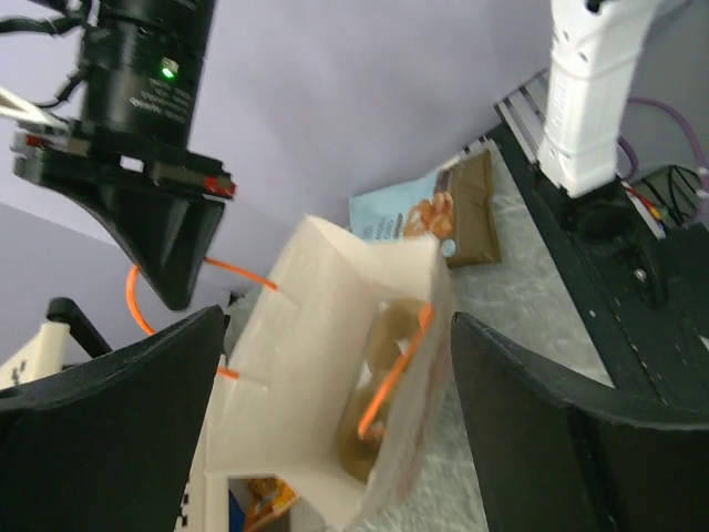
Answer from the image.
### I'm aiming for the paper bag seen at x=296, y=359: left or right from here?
left

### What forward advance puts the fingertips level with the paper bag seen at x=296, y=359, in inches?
4.2 in

